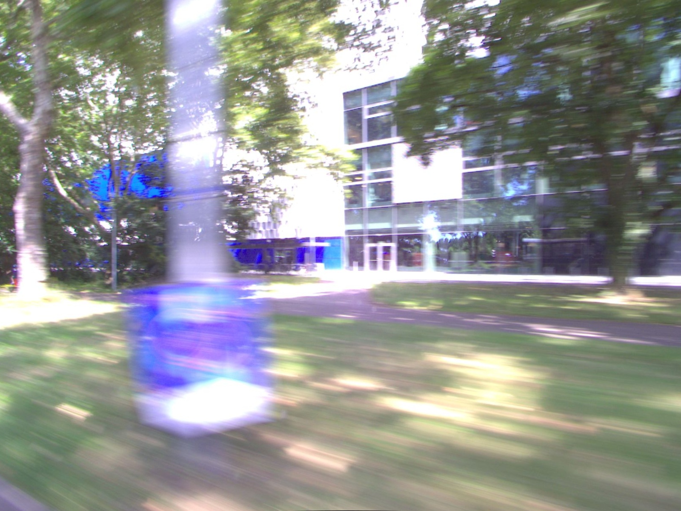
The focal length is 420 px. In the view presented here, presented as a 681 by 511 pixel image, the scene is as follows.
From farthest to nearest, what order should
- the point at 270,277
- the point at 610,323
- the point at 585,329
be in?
1. the point at 270,277
2. the point at 610,323
3. the point at 585,329

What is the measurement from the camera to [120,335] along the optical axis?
7.20m

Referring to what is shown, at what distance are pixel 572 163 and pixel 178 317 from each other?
1921cm

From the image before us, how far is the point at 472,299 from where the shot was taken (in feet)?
54.1

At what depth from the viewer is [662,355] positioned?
5545 mm

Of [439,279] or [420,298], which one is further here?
[439,279]

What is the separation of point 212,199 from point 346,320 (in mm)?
7555

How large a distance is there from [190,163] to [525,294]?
18369 mm

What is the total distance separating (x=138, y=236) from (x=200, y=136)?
28839 millimetres

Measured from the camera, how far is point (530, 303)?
48.9 feet

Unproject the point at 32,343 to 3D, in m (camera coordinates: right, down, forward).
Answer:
(-4.77, 1.31, 6.50)

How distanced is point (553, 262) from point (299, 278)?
17.0 m

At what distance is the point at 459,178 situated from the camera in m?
30.6

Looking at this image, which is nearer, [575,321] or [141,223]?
[575,321]

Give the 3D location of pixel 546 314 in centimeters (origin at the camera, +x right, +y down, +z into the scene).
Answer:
(581, 160, 1170)

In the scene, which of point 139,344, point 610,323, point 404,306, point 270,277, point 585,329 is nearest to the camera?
point 139,344

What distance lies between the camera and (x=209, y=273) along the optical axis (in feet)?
8.96

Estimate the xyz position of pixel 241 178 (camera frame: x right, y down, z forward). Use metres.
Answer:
(-6.09, -4.52, 25.74)

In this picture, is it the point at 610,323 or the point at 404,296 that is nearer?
the point at 610,323

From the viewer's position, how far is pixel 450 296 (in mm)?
17837

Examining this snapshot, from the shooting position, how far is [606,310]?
1221cm

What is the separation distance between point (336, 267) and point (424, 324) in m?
26.7

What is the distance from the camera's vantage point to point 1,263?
3905cm
